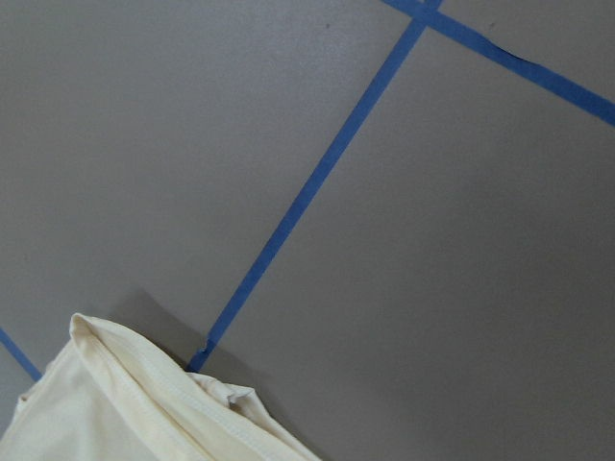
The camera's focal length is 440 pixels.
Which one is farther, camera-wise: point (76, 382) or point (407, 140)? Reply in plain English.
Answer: Of the two, point (76, 382) and point (407, 140), the farther is point (76, 382).
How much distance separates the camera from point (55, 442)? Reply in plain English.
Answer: The distance from the camera to point (55, 442) is 14.3 inches.
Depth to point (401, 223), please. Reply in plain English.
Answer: The image puts point (401, 223) at a depth of 10.7 inches.
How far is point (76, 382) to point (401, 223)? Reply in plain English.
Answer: The segment joining point (76, 382) and point (401, 223) has a length of 11.3 inches.
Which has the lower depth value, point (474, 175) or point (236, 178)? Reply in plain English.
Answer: The nearer to the camera, of point (474, 175) and point (236, 178), is point (474, 175).
